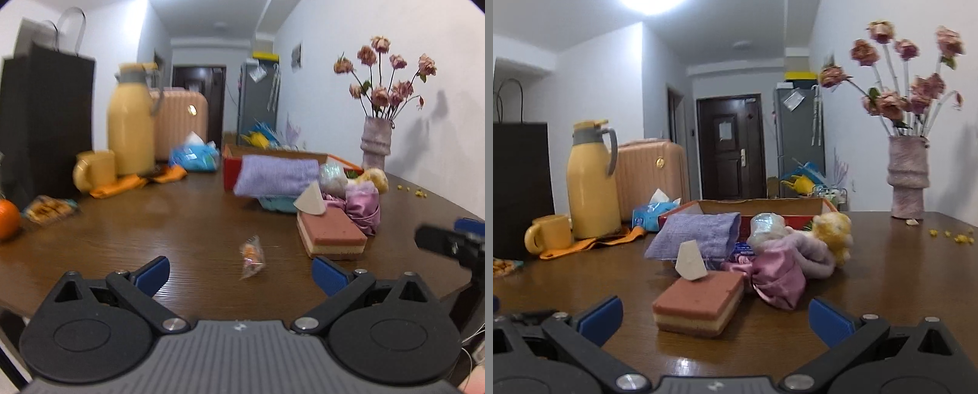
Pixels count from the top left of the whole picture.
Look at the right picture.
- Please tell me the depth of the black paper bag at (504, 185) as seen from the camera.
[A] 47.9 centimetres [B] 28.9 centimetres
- A
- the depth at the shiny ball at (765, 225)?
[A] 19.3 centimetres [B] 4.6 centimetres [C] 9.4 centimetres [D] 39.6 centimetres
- D
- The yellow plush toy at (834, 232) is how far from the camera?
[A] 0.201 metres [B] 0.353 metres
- B
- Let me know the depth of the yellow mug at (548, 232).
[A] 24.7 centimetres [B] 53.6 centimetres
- B
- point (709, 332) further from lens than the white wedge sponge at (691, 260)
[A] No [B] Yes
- A
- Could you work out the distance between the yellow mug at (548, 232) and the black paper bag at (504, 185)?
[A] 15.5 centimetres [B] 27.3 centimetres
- A
